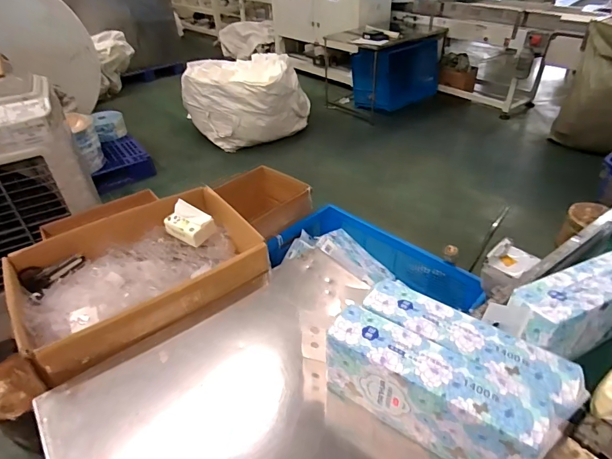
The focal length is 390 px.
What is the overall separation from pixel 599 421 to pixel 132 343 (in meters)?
0.91

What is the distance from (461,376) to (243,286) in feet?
1.93

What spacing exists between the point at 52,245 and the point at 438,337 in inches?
40.82

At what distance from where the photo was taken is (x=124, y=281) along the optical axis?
950mm

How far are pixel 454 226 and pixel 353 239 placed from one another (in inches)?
36.83

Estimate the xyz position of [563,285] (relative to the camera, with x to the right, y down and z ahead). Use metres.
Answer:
(0.469, 0.102, 0.709)

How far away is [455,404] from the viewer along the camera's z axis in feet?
1.89

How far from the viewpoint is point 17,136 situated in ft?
3.76

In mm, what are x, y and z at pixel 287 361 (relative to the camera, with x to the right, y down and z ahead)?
(-41, 287, 853)

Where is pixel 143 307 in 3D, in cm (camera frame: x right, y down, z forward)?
(-36.3, 17.5, 87.3)

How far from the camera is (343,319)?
27.76 inches

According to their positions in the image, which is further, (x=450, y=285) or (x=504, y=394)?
(x=450, y=285)

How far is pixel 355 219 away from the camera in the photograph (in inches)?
73.00

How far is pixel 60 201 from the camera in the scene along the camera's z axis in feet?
4.30

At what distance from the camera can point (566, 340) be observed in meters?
0.68

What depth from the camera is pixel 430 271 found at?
1.67 m

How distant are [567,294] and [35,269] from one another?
123.6cm

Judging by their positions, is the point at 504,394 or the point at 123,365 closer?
the point at 504,394

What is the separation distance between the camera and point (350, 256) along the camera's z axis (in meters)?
1.70

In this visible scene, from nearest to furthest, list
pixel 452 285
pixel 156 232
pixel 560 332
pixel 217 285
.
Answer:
pixel 560 332
pixel 217 285
pixel 156 232
pixel 452 285

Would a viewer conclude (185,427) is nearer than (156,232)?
Yes

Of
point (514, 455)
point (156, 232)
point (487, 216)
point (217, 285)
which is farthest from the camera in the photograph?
point (487, 216)

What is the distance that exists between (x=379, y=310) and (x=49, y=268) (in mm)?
893
